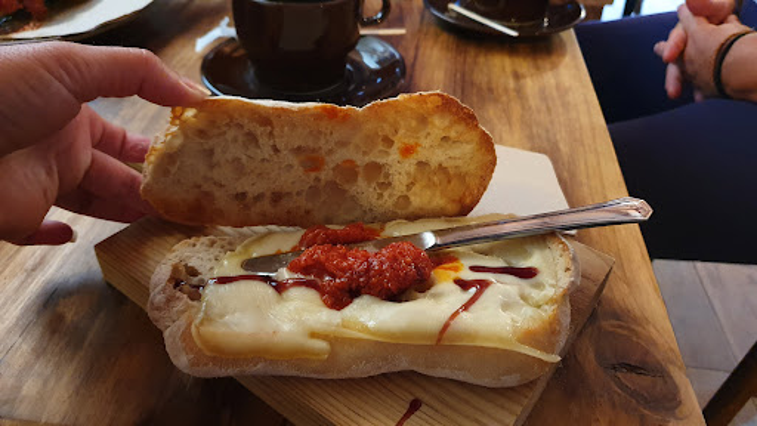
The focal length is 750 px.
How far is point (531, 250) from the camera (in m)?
0.377
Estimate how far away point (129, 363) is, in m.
0.361
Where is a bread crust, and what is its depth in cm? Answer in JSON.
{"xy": [358, 349], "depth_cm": 33.2}
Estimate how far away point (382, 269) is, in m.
0.349
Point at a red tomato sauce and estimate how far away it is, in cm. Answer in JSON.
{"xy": [362, 271], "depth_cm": 35.0}
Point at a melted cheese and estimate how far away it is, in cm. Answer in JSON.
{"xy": [376, 317], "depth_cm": 33.6}
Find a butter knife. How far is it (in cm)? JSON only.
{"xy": [488, 230], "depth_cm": 38.0}
